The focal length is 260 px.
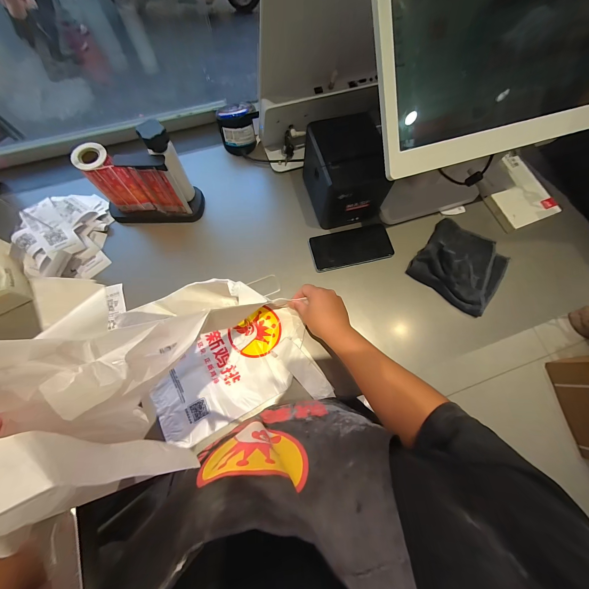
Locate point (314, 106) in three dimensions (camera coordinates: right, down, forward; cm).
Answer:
(4.1, -37.6, 51.3)

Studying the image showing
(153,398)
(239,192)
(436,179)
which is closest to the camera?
(153,398)

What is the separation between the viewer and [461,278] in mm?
491

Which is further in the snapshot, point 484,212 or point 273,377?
point 484,212

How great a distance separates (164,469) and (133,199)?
46.9cm

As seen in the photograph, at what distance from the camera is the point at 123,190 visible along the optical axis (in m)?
0.456

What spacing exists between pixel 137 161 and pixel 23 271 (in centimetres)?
30.4

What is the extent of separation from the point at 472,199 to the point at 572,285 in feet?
0.900

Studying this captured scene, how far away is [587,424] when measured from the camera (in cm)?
112.1

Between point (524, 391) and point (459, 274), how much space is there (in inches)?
48.61

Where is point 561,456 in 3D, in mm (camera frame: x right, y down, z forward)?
(1246, 755, 1196)

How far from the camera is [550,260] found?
56.9cm

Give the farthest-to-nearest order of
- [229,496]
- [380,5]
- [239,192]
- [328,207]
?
1. [239,192]
2. [328,207]
3. [380,5]
4. [229,496]

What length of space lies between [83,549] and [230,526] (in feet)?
1.712

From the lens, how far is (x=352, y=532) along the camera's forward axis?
0.175 metres

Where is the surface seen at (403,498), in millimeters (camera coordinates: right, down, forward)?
(78, 145, 183)

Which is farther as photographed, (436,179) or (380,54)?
(436,179)

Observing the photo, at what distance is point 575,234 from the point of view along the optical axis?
540 mm

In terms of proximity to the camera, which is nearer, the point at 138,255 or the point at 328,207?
the point at 328,207

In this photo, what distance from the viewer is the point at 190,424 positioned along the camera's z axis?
413 mm

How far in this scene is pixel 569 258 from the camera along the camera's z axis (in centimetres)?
53.7

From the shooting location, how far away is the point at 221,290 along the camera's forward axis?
46.4 centimetres

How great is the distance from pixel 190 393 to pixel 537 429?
162.9 cm
